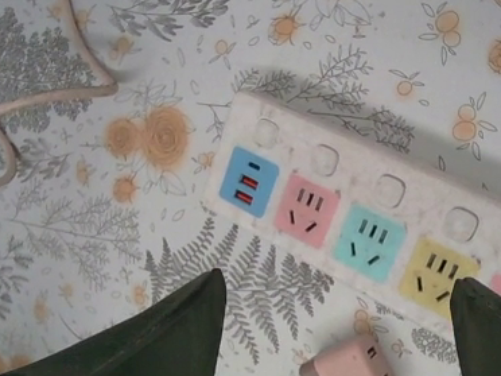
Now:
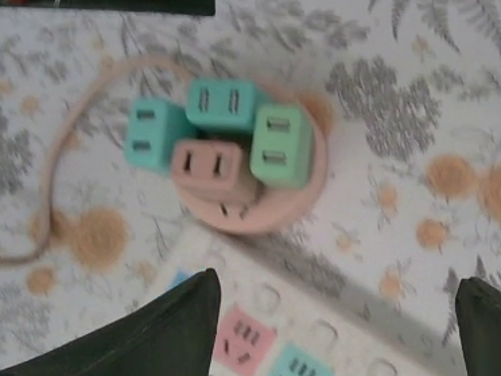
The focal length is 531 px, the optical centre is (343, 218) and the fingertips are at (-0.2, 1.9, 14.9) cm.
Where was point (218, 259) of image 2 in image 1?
[270, 125]
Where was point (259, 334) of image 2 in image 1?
[322, 199]
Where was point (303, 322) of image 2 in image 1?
[367, 179]
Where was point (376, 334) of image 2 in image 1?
[451, 181]
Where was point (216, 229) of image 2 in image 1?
[264, 95]
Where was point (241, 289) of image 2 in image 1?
[297, 152]
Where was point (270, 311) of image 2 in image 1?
[330, 173]
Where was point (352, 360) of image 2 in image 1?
[425, 213]
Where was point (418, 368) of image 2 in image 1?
out of view
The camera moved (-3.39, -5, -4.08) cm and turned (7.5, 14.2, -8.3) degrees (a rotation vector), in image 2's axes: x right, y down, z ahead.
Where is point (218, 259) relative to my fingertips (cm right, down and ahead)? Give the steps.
In image 1: (270, 125)
Lens distortion: small
Corrected for the turn = (270, 125) rotated by (-7.5, -14.2, 8.3) degrees = (141, 172)
Disparity in y = 172 - 259 = -87 px
Pixels from centre = 172 - 218 = -46 px
Depth = (focal length * move down - pixels from centre * move ahead) / disparity = (531 * (-5) - (-46) * (-4.08)) / (-87) = (-2655 - 187.68) / (-87) = -2842.68 / (-87) = 32.7 cm
Right of the camera = (x - centre x) * depth / focal length = (218 - 343) * 32.7 / 531 = -7.7 cm
Down from the camera = (y - centre y) * depth / focal length = (259 - 218) * 32.7 / 531 = 2.5 cm
Offset = (right, down, depth) - fingertips = (-7.7, 2.5, 32.7) - (-0.2, 1.9, 14.9) = (-7.5, 0.6, 17.8) cm
Between the fingers? no
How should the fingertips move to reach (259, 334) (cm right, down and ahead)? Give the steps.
In image 1: (322, 199)
Lens distortion: small
Corrected for the turn = (322, 199) rotated by (-7.5, -14.2, 8.3) degrees = (184, 257)
Disparity in y = 257 - 334 = -77 px
Pixels from centre = 257 - 218 = 39 px
Depth = (focal length * move down - pixels from centre * move ahead) / disparity = (531 * (-5) - 39 * (-4.08)) / (-77) = (-2655 - (-159.12)) / (-77) = -2495.88 / (-77) = 32.4 cm
Right of the camera = (x - centre x) * depth / focal length = (259 - 343) * 32.4 / 531 = -5.1 cm
Down from the camera = (y - centre y) * depth / focal length = (334 - 218) * 32.4 / 531 = 7.1 cm
Offset = (right, down, depth) - fingertips = (-5.1, 7.1, 32.4) - (-0.2, 1.9, 14.9) = (-4.9, 5.2, 17.5) cm
Between the fingers? no
